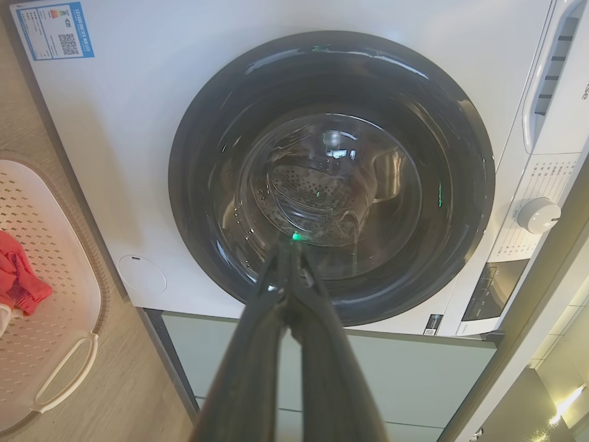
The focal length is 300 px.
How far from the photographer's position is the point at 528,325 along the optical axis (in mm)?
598

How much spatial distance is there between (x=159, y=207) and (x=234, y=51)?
294mm

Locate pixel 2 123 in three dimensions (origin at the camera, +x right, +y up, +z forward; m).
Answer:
(-0.433, 0.145, 0.423)

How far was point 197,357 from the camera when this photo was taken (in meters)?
0.821

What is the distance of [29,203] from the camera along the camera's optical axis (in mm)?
366

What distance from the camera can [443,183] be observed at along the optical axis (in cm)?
42.1

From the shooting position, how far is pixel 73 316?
0.443 metres

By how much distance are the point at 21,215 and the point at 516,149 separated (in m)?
0.670

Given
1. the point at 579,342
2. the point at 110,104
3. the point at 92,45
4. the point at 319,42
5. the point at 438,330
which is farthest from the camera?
the point at 579,342

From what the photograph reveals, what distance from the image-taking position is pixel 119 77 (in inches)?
16.45

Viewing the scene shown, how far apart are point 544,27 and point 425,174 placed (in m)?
0.214

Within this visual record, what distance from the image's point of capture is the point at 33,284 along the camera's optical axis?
42.6 cm

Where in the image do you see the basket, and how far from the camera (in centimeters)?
(61,294), 44.5 centimeters

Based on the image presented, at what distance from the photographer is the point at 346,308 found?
556 mm

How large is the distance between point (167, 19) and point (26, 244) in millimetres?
359

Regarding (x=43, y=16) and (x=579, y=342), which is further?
(x=579, y=342)

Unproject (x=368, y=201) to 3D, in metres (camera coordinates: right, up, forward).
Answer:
(0.118, 0.032, 0.482)

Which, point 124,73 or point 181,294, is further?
point 181,294
